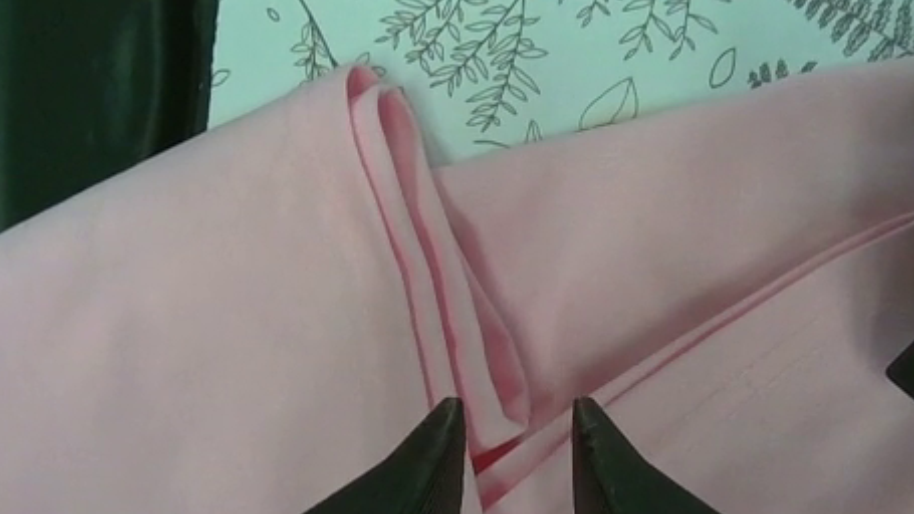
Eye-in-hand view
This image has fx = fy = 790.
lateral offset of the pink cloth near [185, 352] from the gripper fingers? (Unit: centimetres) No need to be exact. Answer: 9 centimetres left.
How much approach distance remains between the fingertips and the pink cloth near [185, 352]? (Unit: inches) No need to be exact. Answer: 2 inches.
